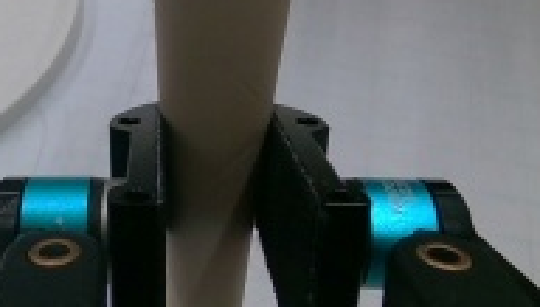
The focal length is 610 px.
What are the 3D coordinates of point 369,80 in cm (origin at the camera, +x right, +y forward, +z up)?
(4.9, 32.8, 3.8)

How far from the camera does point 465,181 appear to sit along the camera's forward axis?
0.304 m

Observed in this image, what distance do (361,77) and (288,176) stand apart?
0.815ft

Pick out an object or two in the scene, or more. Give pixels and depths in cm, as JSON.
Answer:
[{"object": "handle", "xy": [232, 1], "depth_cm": 7.7}]

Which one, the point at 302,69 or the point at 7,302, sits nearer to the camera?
the point at 7,302

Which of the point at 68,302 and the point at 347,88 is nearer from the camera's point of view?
the point at 68,302

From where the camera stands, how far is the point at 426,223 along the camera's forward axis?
81mm

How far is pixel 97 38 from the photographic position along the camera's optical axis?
32.3 cm

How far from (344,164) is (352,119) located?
0.026 meters

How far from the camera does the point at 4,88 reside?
28.5 centimetres

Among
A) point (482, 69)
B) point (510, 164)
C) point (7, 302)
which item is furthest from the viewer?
point (482, 69)

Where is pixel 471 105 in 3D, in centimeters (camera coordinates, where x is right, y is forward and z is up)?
(9.7, 32.7, 2.4)

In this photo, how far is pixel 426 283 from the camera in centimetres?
7.0

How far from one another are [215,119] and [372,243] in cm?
2.7

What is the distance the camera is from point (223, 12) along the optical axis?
78 mm

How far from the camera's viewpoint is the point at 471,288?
6.8 cm

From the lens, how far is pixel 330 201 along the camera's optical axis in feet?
0.248
